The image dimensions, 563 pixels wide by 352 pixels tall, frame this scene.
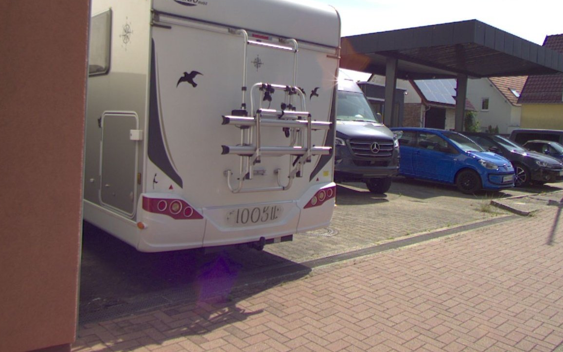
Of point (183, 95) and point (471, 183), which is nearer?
point (183, 95)

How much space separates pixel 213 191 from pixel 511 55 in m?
17.1

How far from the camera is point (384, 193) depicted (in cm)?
1094

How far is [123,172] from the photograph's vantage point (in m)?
3.68

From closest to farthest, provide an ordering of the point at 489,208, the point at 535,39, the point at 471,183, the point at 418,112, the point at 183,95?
the point at 183,95
the point at 489,208
the point at 471,183
the point at 535,39
the point at 418,112

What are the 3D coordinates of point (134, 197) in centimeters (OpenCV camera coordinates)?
(-116, 16, 375)

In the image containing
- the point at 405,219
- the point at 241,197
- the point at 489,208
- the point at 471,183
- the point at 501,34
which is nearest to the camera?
the point at 241,197

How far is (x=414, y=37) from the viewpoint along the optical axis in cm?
1446

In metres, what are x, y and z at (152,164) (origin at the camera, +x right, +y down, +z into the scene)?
(-1.05, -0.09, 3.84)

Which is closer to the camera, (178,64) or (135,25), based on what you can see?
(135,25)

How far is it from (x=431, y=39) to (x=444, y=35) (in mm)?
431

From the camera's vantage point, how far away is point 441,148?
11697 millimetres

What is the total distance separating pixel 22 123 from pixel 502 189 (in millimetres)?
11774

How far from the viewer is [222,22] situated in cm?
408

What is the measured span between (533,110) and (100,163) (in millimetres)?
37385

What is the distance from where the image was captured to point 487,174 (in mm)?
11482

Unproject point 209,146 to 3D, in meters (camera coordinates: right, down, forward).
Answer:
(-0.56, -0.22, 3.68)

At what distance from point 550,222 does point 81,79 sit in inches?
310

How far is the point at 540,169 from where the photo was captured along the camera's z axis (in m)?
13.4

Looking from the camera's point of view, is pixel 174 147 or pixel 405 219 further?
pixel 405 219

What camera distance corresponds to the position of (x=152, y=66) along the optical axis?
3.73m

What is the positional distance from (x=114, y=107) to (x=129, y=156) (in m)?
0.39

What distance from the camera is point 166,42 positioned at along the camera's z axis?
12.4 feet
